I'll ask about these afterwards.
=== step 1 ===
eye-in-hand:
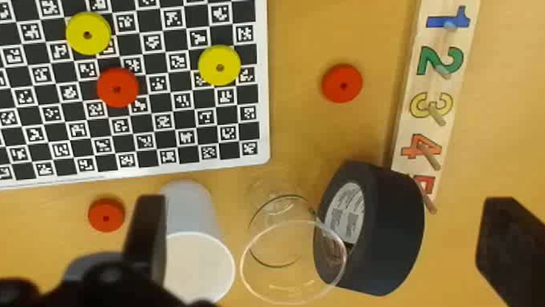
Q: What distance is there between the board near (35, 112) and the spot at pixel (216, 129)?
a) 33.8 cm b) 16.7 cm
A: b)
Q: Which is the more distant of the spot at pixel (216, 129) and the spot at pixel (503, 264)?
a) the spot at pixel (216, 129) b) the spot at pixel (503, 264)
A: a)
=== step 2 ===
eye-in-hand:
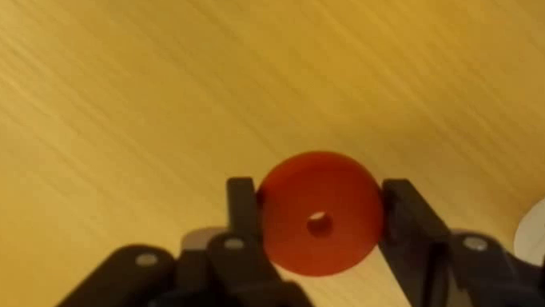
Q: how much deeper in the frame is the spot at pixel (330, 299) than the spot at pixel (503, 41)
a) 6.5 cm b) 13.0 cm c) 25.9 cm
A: a)
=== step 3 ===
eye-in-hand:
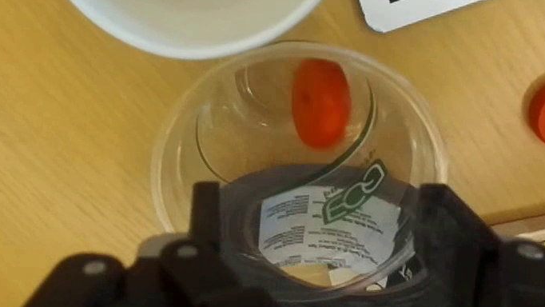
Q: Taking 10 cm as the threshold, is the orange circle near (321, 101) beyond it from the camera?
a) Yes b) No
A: a)
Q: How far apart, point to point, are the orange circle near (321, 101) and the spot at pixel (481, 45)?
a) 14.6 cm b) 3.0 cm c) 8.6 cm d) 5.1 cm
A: c)
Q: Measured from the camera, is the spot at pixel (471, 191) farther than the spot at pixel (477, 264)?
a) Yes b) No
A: a)
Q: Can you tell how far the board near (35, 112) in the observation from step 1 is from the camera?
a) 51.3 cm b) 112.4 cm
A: a)
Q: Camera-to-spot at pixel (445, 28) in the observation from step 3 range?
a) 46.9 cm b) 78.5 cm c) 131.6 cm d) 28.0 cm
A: d)
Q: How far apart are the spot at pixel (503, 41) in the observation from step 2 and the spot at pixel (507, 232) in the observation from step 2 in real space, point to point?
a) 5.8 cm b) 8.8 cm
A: b)
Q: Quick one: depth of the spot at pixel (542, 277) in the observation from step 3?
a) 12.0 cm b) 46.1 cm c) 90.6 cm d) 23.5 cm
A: a)
